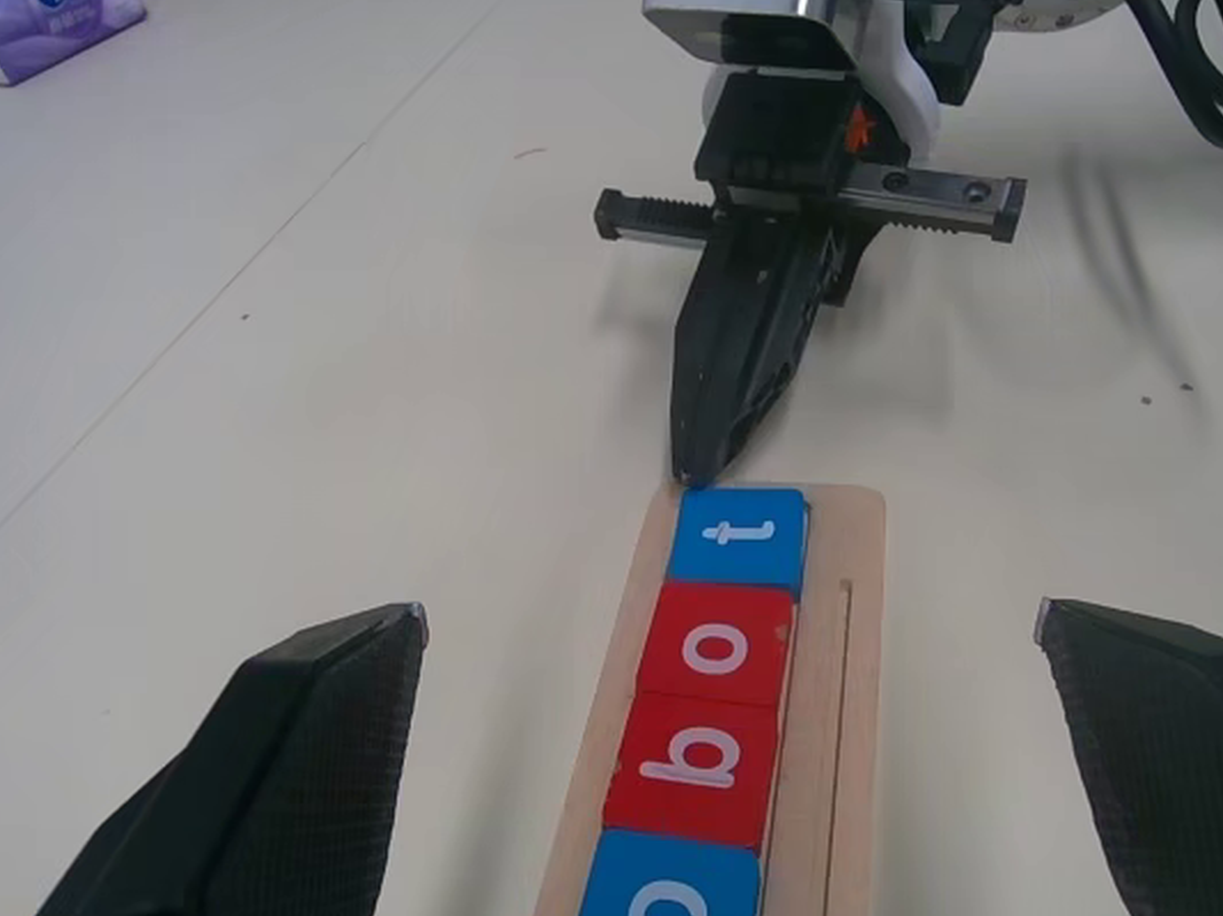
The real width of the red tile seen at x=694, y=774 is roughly 3.2 cm.
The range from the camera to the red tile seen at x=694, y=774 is 18.4 cm.
